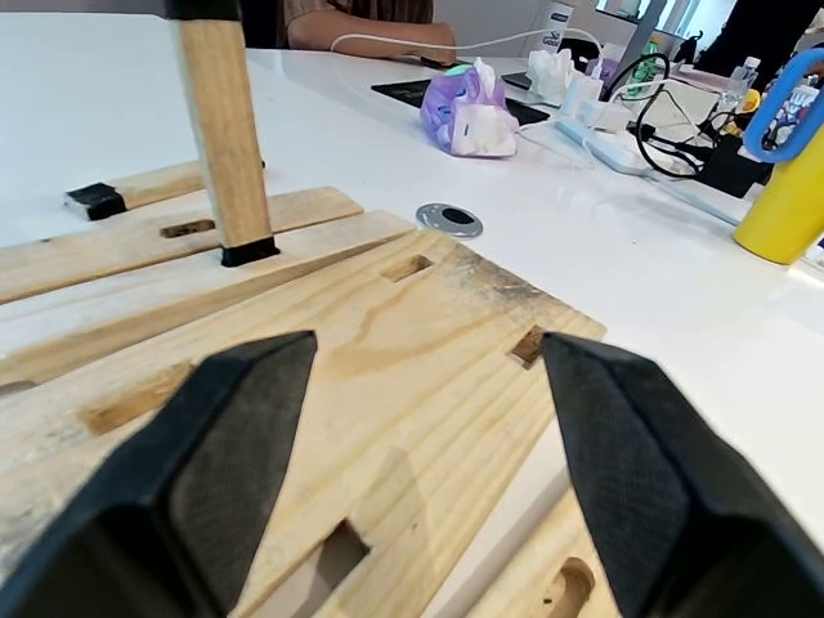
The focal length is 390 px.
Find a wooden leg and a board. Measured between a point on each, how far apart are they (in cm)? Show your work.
Wooden leg: pixel (210, 44), depth ≈ 15.1 cm
Board: pixel (428, 406), depth ≈ 15.6 cm
Difference in the image plane ≈ 16.4 cm
Depth difference = 15.6 − 15.1 = 0.5 cm
Distance = √(difference in the image plane² + depth difference²) = √(16.4² + 0.5²) = 16.4 cm
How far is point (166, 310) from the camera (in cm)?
16.9
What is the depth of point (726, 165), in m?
0.566
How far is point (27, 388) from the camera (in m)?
0.135
